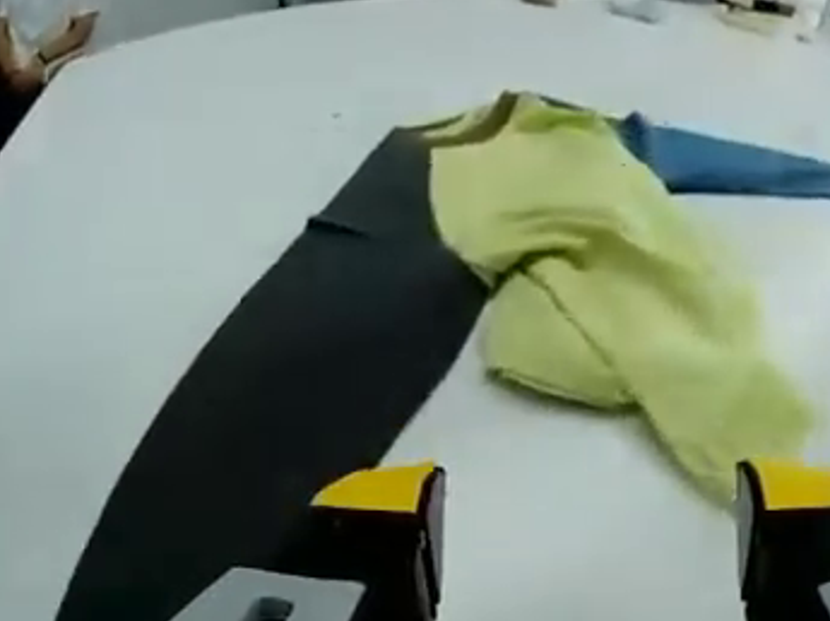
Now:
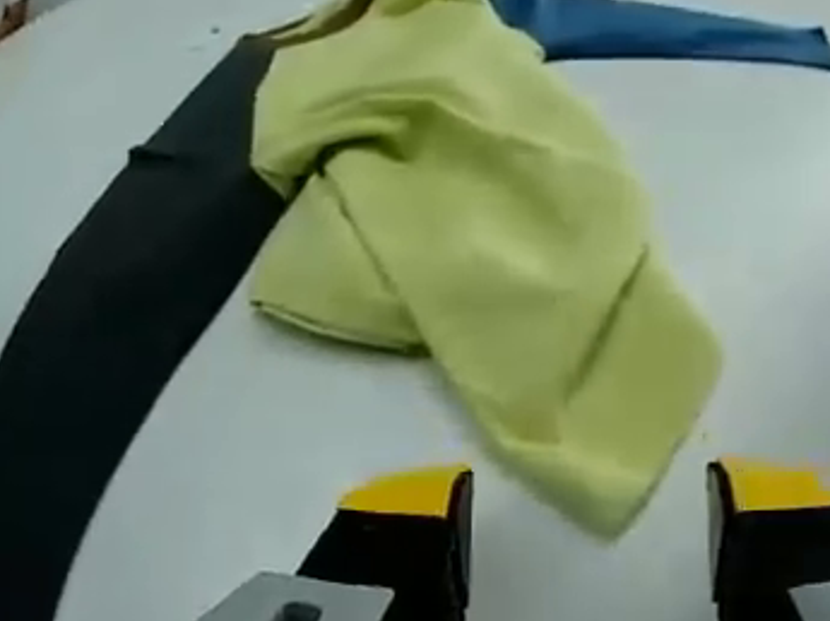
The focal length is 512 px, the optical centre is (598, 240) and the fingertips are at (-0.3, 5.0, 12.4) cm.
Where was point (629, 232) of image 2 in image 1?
[755, 334]
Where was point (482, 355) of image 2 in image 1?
[675, 413]
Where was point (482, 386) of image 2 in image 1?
[676, 433]
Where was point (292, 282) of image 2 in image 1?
[529, 356]
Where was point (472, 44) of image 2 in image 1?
[614, 174]
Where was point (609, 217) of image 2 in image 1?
[743, 323]
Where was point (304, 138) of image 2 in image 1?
[510, 244]
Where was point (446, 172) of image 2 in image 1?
[617, 279]
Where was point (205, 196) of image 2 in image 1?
[406, 270]
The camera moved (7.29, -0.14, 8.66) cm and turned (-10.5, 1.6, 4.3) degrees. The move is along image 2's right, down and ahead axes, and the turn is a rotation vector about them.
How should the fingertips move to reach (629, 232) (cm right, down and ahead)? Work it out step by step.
In image 1: (755, 334)
Lens distortion: too large to triangulate
Depth: about 21.4 cm
Right of the camera = (x - centre x) * depth / focal length = (629 - 598) * 21.4 / 512 = 1.3 cm
Down from the camera = (y - centre y) * depth / focal length = (232 - 240) * 21.4 / 512 = -0.3 cm
Offset = (right, down, depth) - fingertips = (1.3, -0.3, 21.4) - (-0.3, 5.0, 12.4) = (1.6, -5.3, 9.0) cm
Between the fingers? no
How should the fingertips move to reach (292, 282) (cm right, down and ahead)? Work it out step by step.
In image 1: (529, 356)
Lens distortion: too large to triangulate
Depth: about 16.1 cm
Right of the camera: about -11.1 cm
Down from the camera: about 1.5 cm
Offset = (right, down, depth) - fingertips = (-11.1, 1.5, 16.1) - (-0.3, 5.0, 12.4) = (-10.8, -3.5, 3.7) cm
Between the fingers? no
